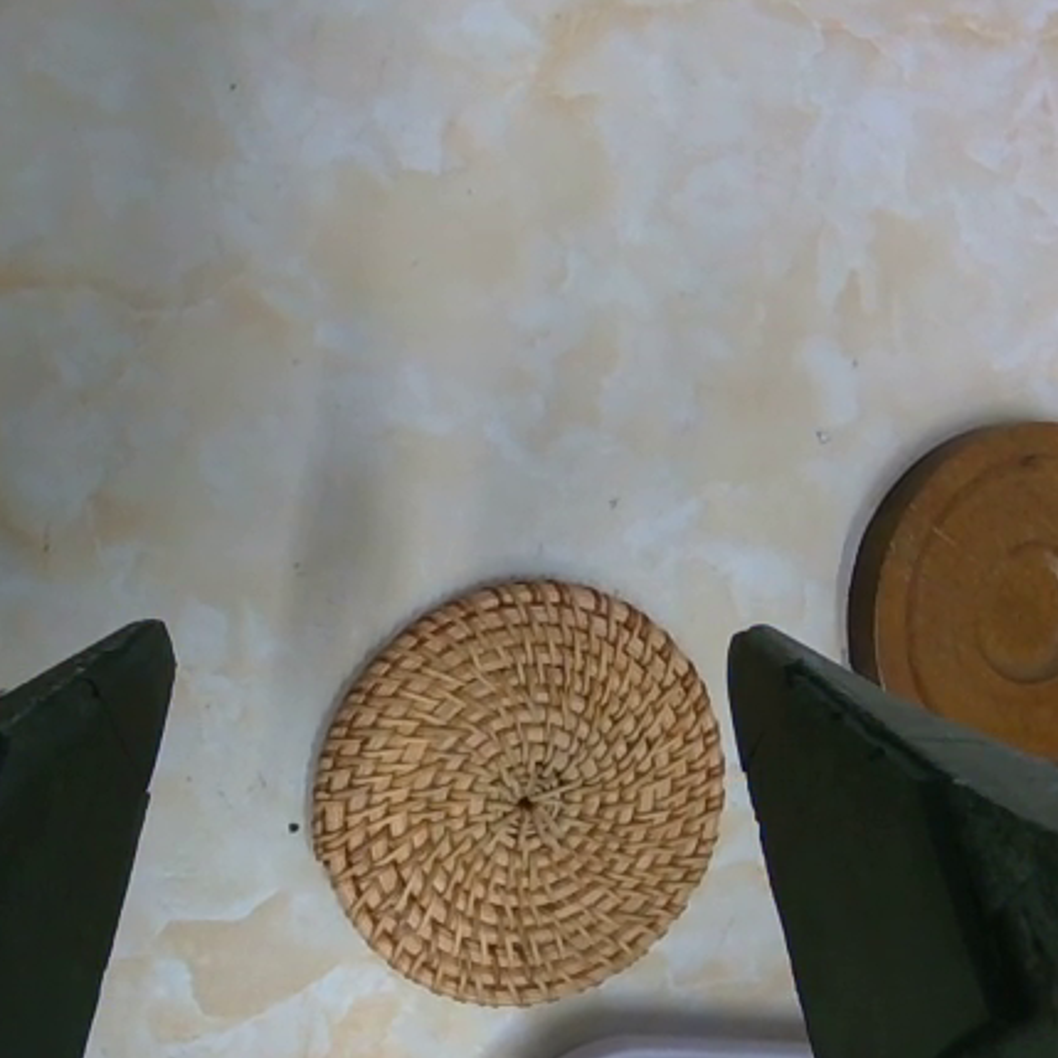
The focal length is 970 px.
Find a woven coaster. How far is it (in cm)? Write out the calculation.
Location: (519, 787)
Edges: (341, 901), (702, 684)
Span in pixels = sqrt((702 - 341)**2 + (901 - 684)**2) = 421 px
Actual span ~ 10.6 cm
Depth = focal length * actual span / span in pixels = 970 * 10.6 / 421 = 24.4 cm
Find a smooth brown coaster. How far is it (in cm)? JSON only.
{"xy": [1024, 595], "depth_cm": 26.9}
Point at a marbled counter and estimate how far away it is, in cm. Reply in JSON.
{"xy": [385, 230], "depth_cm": 23.1}
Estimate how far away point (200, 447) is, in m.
0.22
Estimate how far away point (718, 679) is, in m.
0.26
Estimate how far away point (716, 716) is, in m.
0.26
